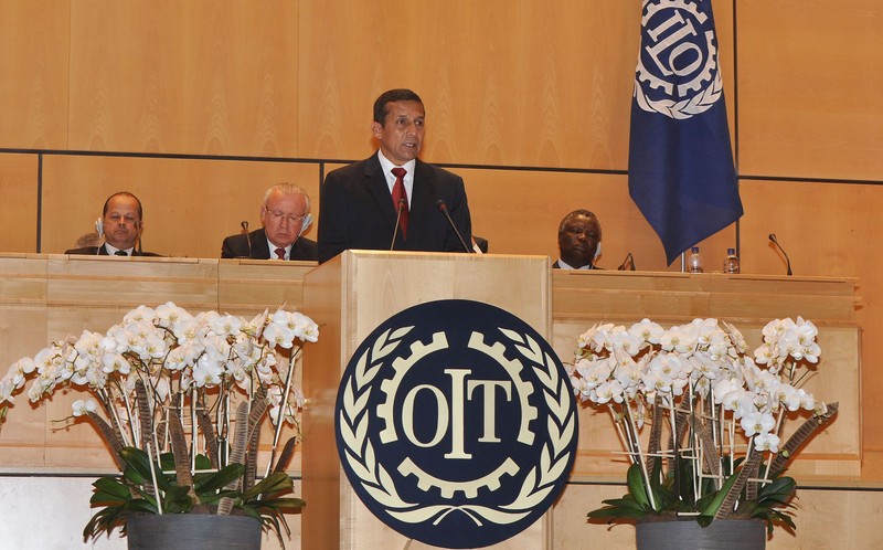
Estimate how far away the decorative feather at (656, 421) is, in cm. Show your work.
Opposite edges: (660, 396), (653, 457)
Real size ≈ 15.7 cm
Size in pixels = sqrt((660 - 653)^2 + (457 - 396)^2) = 61 px
Focal length ≈ 2570 px
Depth = focal length * real size / size in pixels = 2570 * 15.7 / 61 = 661.5 cm
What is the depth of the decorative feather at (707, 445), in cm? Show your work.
Opposite edges: (694, 413), (719, 476)
Real size ≈ 17.0 cm
Size in pixels = sqrt((719 - 694)^2 + (476 - 413)^2) = 68 px
Depth = focal length * real size / size in pixels = 2570 * 17.0 / 68 = 642.5 cm
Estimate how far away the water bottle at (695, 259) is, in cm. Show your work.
Opposite edges: (695, 246), (695, 273)
Real size ≈ 13.8 cm
Size in pixels = 273 - 246 = 27 px
Depth = focal length * real size / size in pixels = 2570 * 13.8 / 27 = 1313.6 cm
